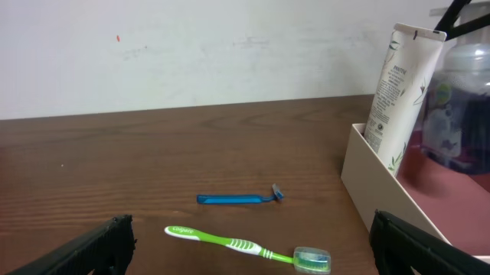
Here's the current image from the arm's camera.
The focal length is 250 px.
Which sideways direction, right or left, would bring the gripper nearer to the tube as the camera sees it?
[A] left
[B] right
B
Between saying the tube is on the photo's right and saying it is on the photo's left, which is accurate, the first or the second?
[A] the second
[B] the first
B
